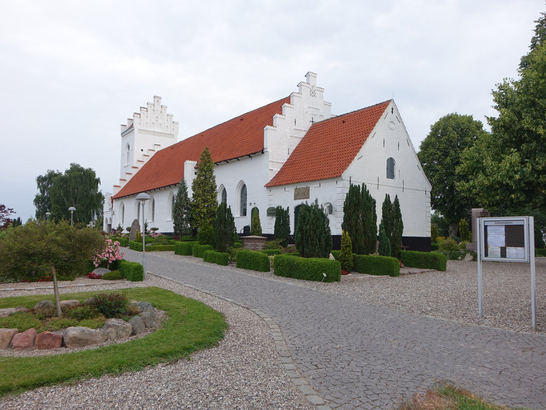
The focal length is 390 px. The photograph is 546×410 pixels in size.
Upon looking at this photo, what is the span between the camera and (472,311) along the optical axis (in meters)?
8.20

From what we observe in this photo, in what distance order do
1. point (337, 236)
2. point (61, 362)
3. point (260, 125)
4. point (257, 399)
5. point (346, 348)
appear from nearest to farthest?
1. point (257, 399)
2. point (61, 362)
3. point (346, 348)
4. point (337, 236)
5. point (260, 125)

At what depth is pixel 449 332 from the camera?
21.4 feet

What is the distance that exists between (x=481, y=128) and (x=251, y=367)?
30950 millimetres

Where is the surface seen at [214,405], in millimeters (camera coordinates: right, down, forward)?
(-553, 1897, 3715)

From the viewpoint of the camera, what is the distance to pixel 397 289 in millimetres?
10836

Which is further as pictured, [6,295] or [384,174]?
[384,174]

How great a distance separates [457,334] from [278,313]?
318 centimetres

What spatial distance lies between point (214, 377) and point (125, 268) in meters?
8.40

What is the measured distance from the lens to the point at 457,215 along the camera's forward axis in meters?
30.7

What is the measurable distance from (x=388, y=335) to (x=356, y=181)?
13138mm

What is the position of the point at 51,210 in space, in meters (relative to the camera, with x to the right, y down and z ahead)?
(-25.96, 0.61, 46.03)

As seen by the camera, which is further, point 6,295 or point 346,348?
point 6,295

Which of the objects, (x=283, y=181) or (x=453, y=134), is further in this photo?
(x=453, y=134)

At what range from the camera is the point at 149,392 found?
3.97 meters

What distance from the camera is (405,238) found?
20.8 meters

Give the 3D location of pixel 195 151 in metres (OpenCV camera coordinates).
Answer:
(-6.31, -4.38, 31.91)

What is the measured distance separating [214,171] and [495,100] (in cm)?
1721

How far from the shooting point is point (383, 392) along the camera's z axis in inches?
161

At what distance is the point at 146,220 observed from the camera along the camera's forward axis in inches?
1369

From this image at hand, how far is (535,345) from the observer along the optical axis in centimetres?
589

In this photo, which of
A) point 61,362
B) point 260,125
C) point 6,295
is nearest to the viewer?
point 61,362

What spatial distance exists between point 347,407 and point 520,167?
1529cm
